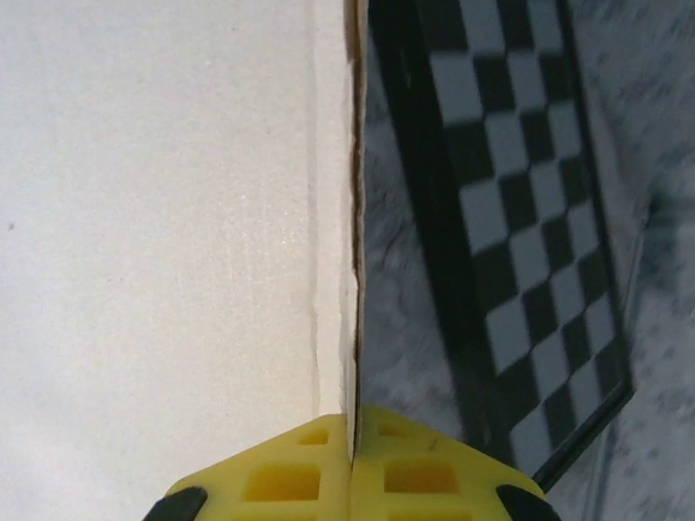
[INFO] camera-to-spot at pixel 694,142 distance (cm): 51.7
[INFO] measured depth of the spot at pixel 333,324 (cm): 13.4
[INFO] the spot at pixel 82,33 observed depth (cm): 11.5
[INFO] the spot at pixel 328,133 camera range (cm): 12.0
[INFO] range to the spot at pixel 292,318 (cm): 13.2
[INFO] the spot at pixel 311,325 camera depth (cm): 13.3
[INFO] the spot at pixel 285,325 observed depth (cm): 13.3
